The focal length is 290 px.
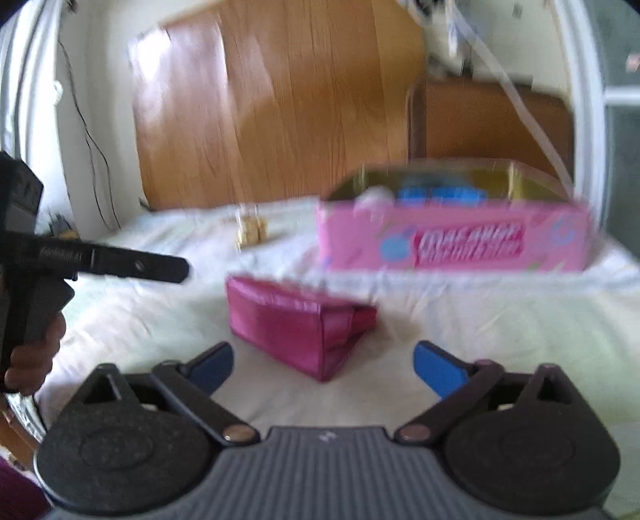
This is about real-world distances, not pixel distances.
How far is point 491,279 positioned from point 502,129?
0.39 m

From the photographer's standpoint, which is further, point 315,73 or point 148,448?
point 315,73

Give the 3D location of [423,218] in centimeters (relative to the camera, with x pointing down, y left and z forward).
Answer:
(-5.0, -8.6, 25.5)

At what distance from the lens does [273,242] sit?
0.41m

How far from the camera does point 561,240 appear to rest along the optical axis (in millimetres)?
226

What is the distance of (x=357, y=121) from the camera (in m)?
0.53

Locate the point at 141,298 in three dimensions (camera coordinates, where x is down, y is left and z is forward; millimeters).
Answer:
(28, 214, 294)

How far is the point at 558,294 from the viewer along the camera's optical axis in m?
0.21

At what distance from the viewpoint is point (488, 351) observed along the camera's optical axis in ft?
0.56

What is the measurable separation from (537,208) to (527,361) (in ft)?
0.49

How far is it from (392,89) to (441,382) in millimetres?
547

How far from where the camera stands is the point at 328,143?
0.56m

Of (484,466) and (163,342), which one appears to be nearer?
(484,466)

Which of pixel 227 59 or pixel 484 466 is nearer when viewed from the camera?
pixel 484 466

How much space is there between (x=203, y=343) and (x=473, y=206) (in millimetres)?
256

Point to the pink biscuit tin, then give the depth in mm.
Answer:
(452, 236), 256 mm

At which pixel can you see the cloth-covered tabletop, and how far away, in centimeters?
(500, 336), 17.9 centimeters

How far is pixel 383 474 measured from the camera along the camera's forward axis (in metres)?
0.04

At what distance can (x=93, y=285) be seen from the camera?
0.35m

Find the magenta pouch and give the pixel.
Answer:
(296, 324)
